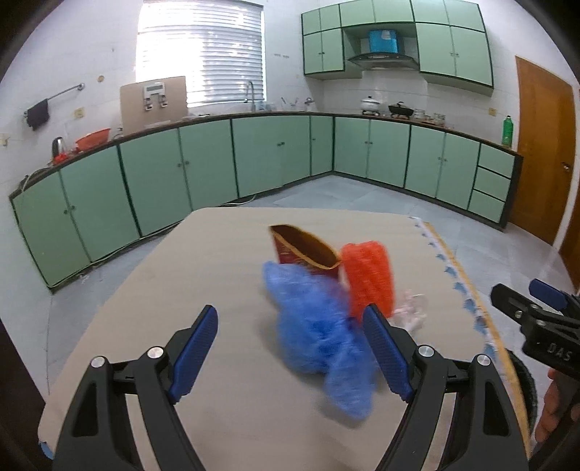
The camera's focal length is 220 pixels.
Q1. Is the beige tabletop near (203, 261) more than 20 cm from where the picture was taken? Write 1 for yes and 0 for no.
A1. 1

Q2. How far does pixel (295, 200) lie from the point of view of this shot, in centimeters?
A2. 190.8 cm.

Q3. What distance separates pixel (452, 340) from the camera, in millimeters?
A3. 186 mm.

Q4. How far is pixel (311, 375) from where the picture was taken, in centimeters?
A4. 17.9 cm.

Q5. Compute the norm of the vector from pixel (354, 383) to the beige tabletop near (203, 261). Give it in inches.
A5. 11.1 in.

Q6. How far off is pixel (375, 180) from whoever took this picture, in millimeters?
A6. 2244 mm.

